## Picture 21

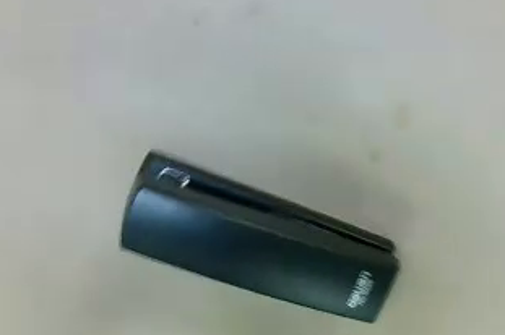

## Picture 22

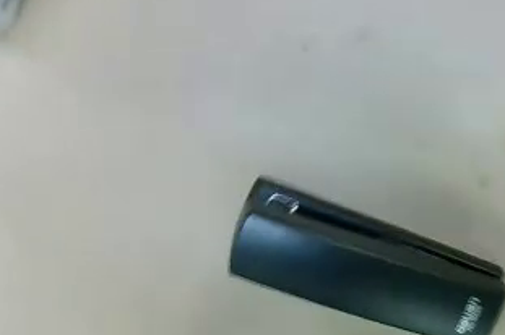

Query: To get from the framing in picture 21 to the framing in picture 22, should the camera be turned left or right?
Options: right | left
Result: left
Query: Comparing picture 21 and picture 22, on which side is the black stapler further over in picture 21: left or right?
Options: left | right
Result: left
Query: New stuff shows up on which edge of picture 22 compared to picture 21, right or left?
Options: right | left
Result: left
